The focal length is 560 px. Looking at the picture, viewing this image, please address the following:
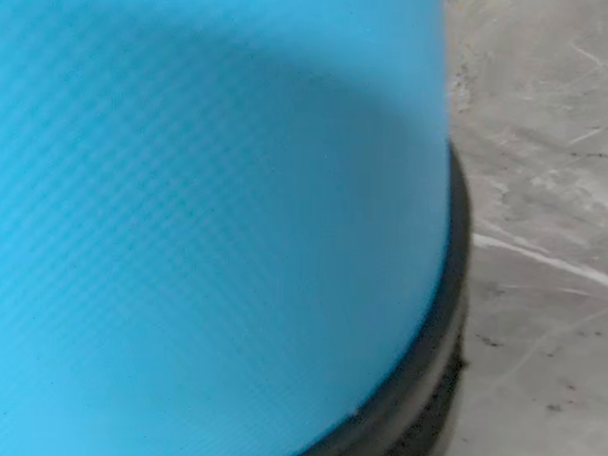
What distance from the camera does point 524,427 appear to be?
7.53 inches

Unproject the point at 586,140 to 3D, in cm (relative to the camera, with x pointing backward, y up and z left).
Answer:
(-27.5, 3.1, -11.2)

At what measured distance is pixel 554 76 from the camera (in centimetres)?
30.9

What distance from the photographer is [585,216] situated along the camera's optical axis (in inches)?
9.70

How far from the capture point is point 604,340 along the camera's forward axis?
208mm

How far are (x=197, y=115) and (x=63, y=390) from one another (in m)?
0.029

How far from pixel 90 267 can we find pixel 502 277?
208 mm

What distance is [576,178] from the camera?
0.261m

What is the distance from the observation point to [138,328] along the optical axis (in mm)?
50

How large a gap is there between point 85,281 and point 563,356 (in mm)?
194

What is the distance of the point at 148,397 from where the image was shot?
56 millimetres

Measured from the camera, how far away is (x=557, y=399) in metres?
0.196

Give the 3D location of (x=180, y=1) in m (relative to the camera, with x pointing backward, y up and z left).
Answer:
(-0.044, 0.016, 0.010)

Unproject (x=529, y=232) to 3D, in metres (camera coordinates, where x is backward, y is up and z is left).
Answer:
(-0.246, -0.004, -0.083)

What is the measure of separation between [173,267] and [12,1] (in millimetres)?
23

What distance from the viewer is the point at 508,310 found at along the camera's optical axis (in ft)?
0.730

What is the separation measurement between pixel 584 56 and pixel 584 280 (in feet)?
0.435
